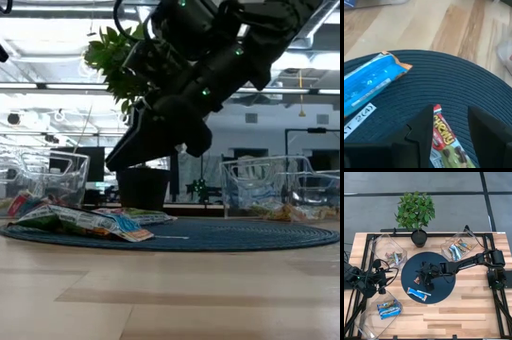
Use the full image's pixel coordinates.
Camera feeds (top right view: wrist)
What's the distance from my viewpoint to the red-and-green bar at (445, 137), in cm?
Somewhere near 15.5cm.
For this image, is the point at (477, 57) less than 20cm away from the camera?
no
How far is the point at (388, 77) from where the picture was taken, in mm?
Depth: 169mm.
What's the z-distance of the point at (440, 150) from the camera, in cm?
Roughly 15.0cm from the viewpoint.
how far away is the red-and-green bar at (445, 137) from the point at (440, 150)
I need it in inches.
I'd say 0.5in.
